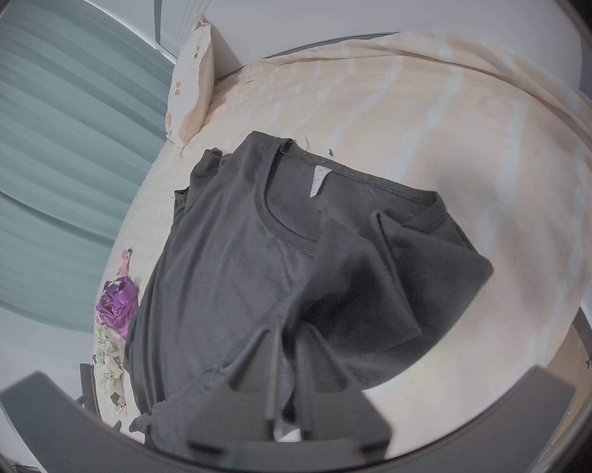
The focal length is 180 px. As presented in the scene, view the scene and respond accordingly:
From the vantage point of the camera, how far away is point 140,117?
2.884ft

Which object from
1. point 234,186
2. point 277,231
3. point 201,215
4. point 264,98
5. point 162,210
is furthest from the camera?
point 162,210

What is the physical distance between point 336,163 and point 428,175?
0.263ft

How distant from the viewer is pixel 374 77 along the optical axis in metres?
0.17

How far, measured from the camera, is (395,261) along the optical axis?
4.13 inches

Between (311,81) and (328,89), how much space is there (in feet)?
0.20

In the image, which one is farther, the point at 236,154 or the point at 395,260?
the point at 236,154

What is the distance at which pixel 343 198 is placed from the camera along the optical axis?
0.472ft

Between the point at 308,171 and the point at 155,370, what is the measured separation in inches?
14.69

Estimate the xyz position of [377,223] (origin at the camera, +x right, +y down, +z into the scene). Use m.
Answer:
(0.054, -0.009, 0.115)

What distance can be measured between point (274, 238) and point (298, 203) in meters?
0.04

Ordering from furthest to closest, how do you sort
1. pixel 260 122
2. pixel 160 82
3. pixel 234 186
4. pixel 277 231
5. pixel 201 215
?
pixel 160 82, pixel 260 122, pixel 201 215, pixel 234 186, pixel 277 231

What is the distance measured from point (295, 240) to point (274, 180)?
0.08 m

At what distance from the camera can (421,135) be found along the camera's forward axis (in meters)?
0.12

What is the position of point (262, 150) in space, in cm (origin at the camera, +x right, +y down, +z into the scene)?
(-3.9, -10.5, 20.3)

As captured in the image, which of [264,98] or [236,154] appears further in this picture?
[264,98]

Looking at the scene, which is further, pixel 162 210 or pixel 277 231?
pixel 162 210

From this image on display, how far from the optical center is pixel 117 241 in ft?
2.84

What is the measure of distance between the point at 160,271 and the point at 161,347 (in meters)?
0.13

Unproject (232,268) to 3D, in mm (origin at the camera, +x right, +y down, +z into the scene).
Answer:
(-67, 35, 183)

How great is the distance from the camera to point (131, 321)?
0.929ft

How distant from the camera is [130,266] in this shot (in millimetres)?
442

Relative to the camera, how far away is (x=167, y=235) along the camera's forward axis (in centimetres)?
31.8
